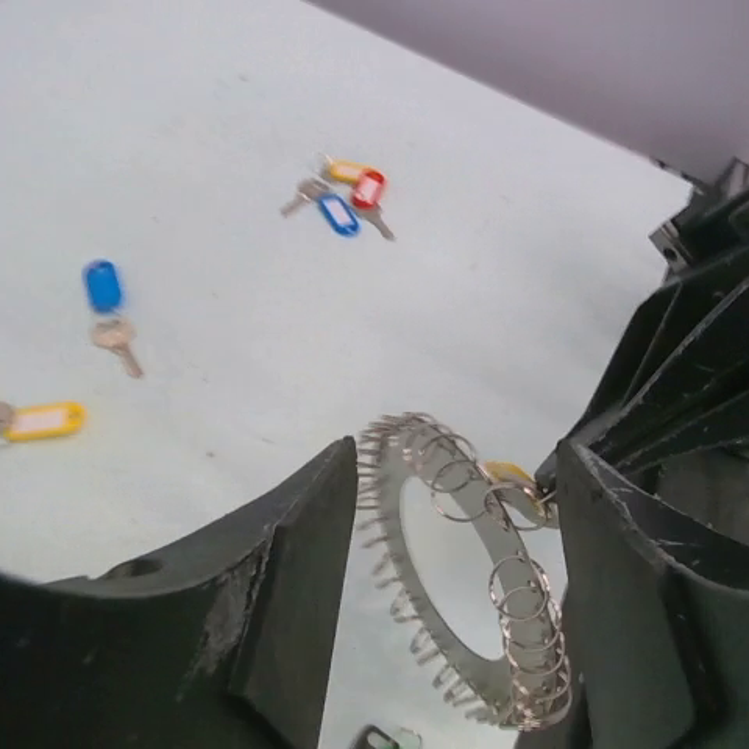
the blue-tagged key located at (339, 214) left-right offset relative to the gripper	left: 104 mm
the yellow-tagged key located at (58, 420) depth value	382 mm
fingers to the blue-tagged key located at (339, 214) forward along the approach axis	372 mm
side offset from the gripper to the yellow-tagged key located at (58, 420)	left: 252 mm
